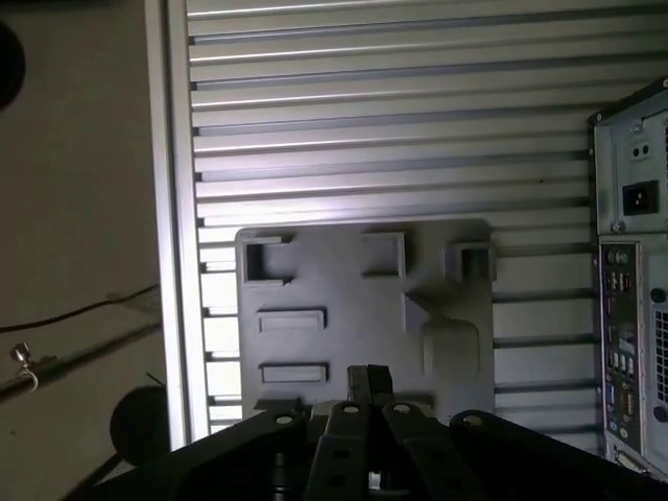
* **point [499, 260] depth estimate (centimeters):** 35.3
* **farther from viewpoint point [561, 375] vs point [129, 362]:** point [129, 362]
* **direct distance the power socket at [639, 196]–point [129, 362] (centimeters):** 125.8
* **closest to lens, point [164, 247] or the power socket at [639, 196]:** power socket at [639, 196]
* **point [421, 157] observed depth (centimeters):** 35.2
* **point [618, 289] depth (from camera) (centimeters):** 31.8
